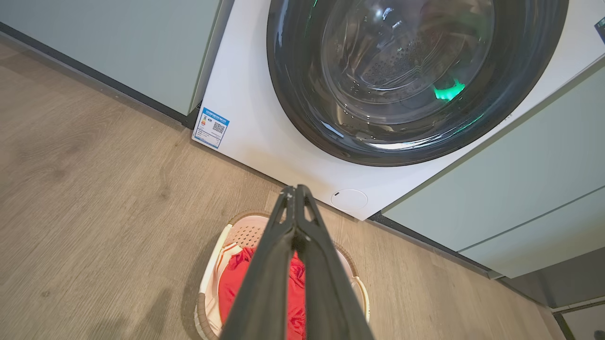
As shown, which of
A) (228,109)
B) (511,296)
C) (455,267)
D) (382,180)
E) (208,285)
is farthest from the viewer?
(511,296)

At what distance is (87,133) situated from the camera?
1.719 feet

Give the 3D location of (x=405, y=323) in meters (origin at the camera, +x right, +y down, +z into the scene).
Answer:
(0.302, 0.467, 0.660)

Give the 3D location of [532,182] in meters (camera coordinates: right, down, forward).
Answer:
(0.649, 0.055, 0.625)

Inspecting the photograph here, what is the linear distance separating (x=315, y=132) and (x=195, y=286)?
39.5cm

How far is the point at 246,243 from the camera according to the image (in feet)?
1.624

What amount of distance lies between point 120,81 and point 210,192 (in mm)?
340

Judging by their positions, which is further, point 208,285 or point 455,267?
point 455,267

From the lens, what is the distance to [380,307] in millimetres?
650

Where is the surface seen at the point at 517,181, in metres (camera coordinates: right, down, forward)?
(0.603, 0.051, 0.626)

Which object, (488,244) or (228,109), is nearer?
(228,109)

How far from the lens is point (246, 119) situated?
1.832 ft

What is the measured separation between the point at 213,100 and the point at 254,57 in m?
0.150

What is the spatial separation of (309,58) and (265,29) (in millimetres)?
94

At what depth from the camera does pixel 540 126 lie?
0.506m

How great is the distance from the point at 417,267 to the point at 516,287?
777mm

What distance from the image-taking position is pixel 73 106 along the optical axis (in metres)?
0.545

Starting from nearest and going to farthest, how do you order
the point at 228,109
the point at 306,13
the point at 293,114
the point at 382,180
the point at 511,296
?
the point at 306,13, the point at 293,114, the point at 228,109, the point at 382,180, the point at 511,296

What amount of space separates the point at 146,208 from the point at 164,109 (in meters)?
0.258

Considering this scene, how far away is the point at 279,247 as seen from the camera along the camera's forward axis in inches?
3.03

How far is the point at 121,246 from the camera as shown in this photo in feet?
1.397

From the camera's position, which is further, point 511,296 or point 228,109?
point 511,296

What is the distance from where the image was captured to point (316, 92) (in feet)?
1.571
